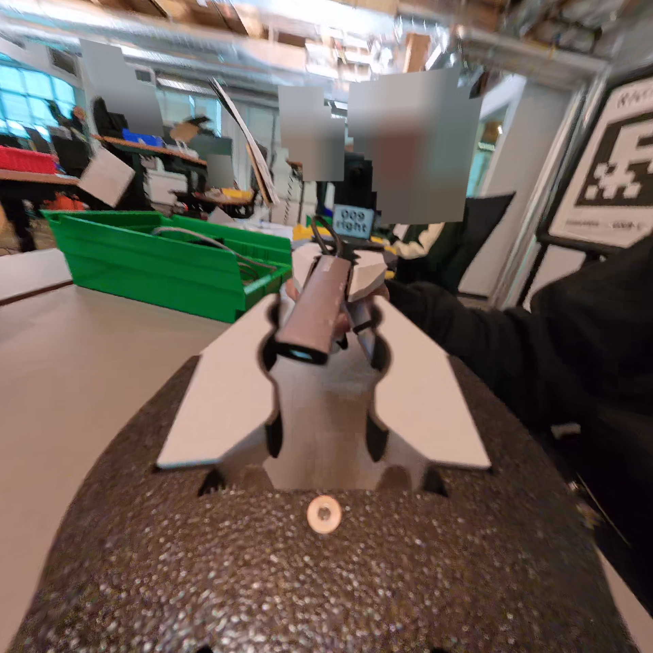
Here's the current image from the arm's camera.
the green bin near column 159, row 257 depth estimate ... 36 cm
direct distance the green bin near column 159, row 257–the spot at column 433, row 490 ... 40 cm
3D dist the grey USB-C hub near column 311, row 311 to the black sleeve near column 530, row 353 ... 32 cm
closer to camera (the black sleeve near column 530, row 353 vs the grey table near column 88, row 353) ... the grey table
